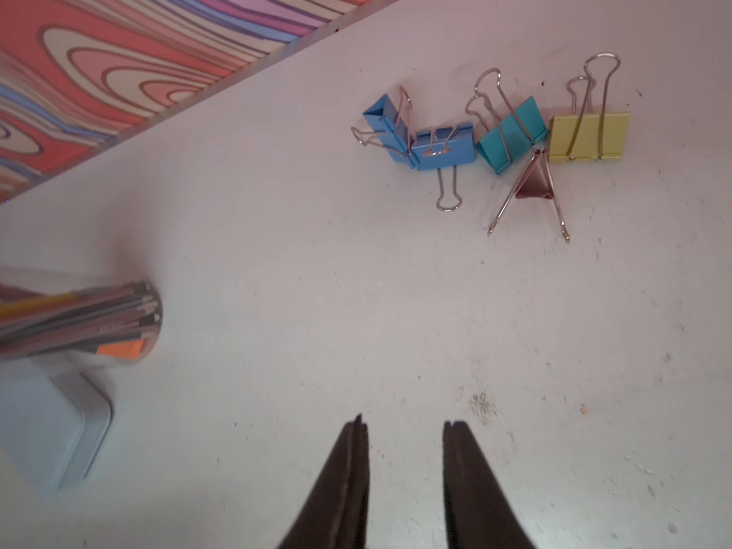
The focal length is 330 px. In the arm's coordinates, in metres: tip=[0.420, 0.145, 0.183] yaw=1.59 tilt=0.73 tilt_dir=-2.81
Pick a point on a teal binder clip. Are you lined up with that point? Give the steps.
Teal binder clip: at (521, 132)
Where the gripper would land if lowered vertically: (475, 374)
Error right in the image ≈ 0.045 m
Error up in the image ≈ 0.179 m
Image right, in the arm's axes = (cos(yaw), sin(yaw)) = (cos(1.59), sin(1.59)) = (-0.019, 1.000)
Image up, in the arm's axes = (-sin(yaw), cos(yaw)) = (-1.000, -0.019)
Move = error right × image right + error up × image up = 0.045 × (-0.019, 1.000) + 0.179 × (-1.000, -0.019) = (-0.180, 0.042) m
Target = tip + move = (0.420, 0.145) + (-0.180, 0.042) = (0.240, 0.187) m
Distance to move = √((-0.180)² + 0.042²) = 0.185 m
Lined up (within 0.02 m)? 0.185 ≥ 0.02, so no
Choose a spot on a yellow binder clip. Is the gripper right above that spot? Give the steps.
Yellow binder clip: at (590, 136)
Where the gripper would land if lowered vertically: (475, 374)
Error right in the image ≈ 0.094 m
Error up in the image ≈ 0.166 m
Image right, in the arm's axes = (cos(yaw), sin(yaw)) = (cos(1.59), sin(1.59)) = (-0.019, 1.000)
Image up, in the arm's axes = (-sin(yaw), cos(yaw)) = (-1.000, -0.019)
Move = error right × image right + error up × image up = 0.094 × (-0.019, 1.000) + 0.166 × (-1.000, -0.019) = (-0.168, 0.091) m
Target = tip + move = (0.420, 0.145) + (-0.168, 0.091) = (0.252, 0.236) m
Distance to move = √((-0.168)² + 0.091²) = 0.191 m
Lined up (within 0.02 m)? 0.191 ≥ 0.02, so no
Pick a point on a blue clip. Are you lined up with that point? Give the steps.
Blue clip: at (442, 148)
Where the gripper would land if lowered vertically: (475, 374)
Error right in the image ≈ -0.019 m
Error up in the image ≈ 0.170 m
Image right, in the arm's axes = (cos(yaw), sin(yaw)) = (cos(1.59), sin(1.59)) = (-0.019, 1.000)
Image up, in the arm's axes = (-sin(yaw), cos(yaw)) = (-1.000, -0.019)
Move = error right × image right + error up × image up = -0.019 × (-0.019, 1.000) + 0.170 × (-1.000, -0.019) = (-0.170, -0.022) m
Target = tip + move = (0.420, 0.145) + (-0.170, -0.022) = (0.250, 0.123) m
Distance to move = √((-0.170)² + (-0.022)²) = 0.171 m
Lined up (within 0.02 m)? 0.171 ≥ 0.02, so no
